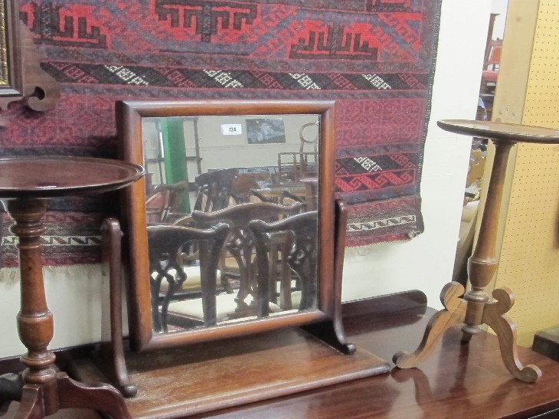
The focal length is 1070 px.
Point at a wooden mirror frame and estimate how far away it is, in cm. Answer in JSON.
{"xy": [139, 220], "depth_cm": 163.6}
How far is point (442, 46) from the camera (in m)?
1.945
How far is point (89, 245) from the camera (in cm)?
170.7
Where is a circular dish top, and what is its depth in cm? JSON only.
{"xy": [24, 175], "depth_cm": 144.1}
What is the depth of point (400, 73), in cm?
190.3
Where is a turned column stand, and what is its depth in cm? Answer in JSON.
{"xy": [32, 312], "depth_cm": 141.8}
